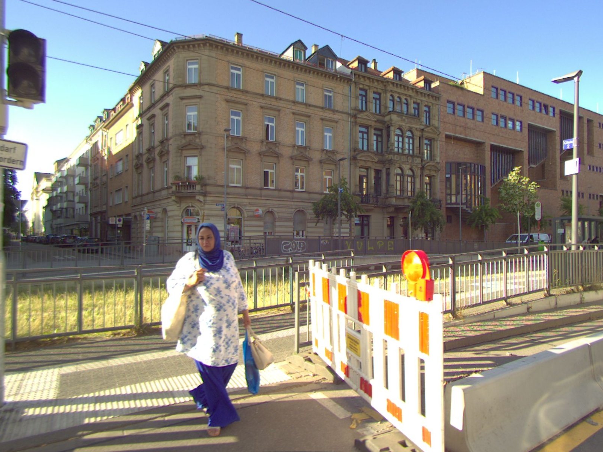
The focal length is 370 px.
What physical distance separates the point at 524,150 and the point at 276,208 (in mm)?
38978

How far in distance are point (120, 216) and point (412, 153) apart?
95.1 ft

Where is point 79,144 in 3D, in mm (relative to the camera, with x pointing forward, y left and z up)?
(60340, 35948, 12772)

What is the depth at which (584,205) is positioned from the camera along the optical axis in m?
53.7

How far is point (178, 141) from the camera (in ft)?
94.2

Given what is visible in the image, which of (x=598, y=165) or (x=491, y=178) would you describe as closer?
(x=491, y=178)

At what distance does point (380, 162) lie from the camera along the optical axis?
37.1 metres

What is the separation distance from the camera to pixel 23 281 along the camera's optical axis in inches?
179

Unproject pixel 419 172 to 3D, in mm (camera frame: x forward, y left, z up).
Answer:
(39860, -12624, 5503)

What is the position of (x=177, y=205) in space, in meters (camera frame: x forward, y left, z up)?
(28.64, 9.58, 1.53)

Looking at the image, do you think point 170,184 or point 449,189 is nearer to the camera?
point 170,184

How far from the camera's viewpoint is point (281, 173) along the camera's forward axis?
104 ft

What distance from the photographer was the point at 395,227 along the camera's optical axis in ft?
124

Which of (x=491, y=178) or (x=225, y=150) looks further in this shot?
(x=491, y=178)

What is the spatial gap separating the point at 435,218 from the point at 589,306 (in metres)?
29.8

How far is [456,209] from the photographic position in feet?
143

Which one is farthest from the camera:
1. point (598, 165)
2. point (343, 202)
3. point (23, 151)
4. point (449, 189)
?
point (598, 165)

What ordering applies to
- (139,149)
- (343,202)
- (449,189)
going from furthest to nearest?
1. (449,189)
2. (139,149)
3. (343,202)

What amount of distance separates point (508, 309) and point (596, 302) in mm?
2566

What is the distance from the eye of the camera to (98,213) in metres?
48.1

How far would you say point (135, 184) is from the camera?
3650cm

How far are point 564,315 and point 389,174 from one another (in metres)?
30.8

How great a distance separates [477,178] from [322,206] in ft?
88.1
